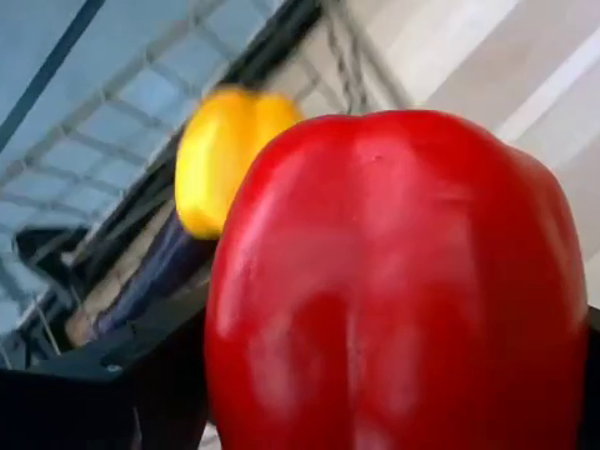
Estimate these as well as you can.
Rebuilding this photo as paper cutout layers, should the red bell pepper at (395,275) be placed in front of the yellow pepper at (220,158)?
A. yes B. no
A.
Swinging the camera left or right would put the red bell pepper at (395,275) closer to the centre of view. Which is it?
A. right B. left
A.
Reading the picture as a north-up map, is the yellow pepper at (220,158) further south than the red bell pepper at (395,275)?
A. yes B. no
B.
Which way should the gripper drift, right or left, to bump into the red bell pepper at (395,275)?
A. left B. right
B.
